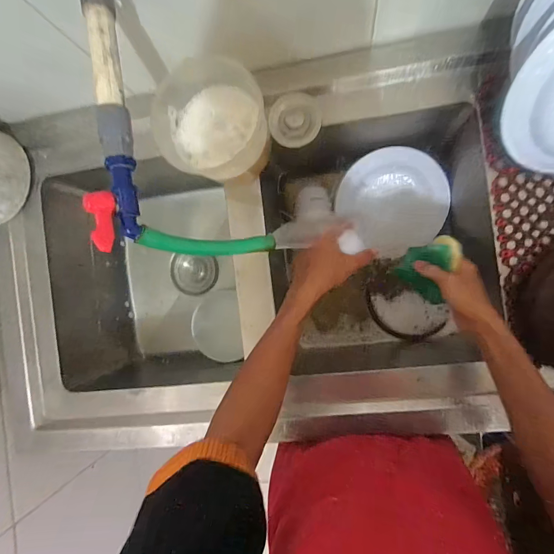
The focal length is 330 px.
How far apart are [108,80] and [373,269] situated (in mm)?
574

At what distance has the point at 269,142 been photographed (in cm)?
53.5

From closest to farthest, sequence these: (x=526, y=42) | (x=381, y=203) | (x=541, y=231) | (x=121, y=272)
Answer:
(x=526, y=42) < (x=541, y=231) < (x=381, y=203) < (x=121, y=272)

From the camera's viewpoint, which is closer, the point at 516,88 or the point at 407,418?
the point at 516,88

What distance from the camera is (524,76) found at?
371 millimetres

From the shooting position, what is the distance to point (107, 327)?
0.760m

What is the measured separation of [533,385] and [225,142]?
1.659ft

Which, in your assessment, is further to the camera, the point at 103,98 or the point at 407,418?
the point at 407,418

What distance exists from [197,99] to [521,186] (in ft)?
1.621

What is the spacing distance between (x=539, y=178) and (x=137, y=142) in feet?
2.205

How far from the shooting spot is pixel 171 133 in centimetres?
49.1

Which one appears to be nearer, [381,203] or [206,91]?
[206,91]

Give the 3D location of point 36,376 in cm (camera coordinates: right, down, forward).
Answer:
(-43.9, 18.2, 63.1)

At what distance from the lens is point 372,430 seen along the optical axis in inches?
20.50

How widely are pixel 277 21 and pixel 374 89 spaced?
17.5 cm

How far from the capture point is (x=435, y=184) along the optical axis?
2.167ft

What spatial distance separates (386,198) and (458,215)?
148mm

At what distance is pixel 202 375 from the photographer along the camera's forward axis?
26.41 inches

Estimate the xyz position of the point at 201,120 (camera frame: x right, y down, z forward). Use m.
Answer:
(-0.111, -0.231, 0.488)

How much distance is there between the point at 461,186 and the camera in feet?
2.091

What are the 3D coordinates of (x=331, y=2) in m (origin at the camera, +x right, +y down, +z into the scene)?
(0.072, -0.361, 0.423)

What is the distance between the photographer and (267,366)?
0.414 metres

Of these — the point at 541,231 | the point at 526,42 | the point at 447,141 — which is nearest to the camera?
the point at 526,42
